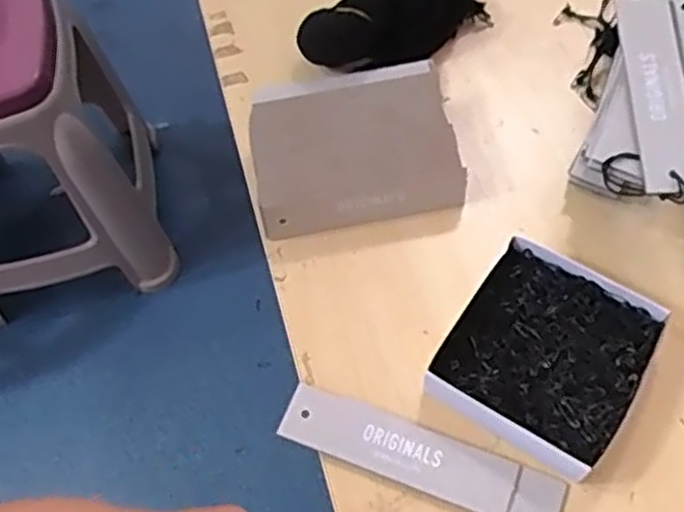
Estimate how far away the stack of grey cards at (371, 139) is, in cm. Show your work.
Edges: (254, 168), (453, 130)
Physical size ≈ 13.1 cm
Size in pixels = sqrt((453 - 254)^2 + (168 - 130)^2) = 203 px
Focal length ≈ 730 px
Depth = focal length * physical size / size in pixels = 730 * 13.1 / 203 = 47.1 cm
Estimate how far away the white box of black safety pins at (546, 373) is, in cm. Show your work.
Edges: (465, 307), (631, 411)
Physical size ≈ 10.8 cm
Size in pixels = sqrt((631 - 465)^2 + (411 - 307)^2) = 196 px
Depth = focal length * physical size / size in pixels = 730 * 10.8 / 196 = 40.2 cm
